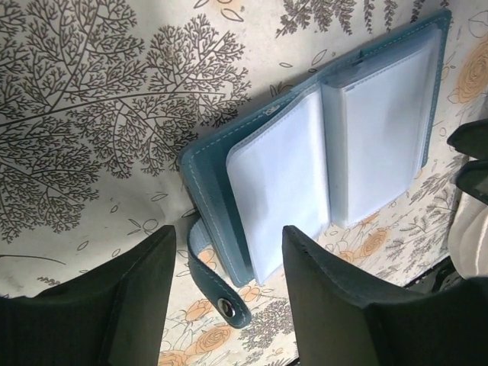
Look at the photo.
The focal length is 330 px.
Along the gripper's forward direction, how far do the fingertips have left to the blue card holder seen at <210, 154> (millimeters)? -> About 16 millimeters
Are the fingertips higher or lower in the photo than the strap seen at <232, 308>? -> Higher
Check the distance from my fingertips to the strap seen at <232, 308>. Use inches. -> About 1.4 inches
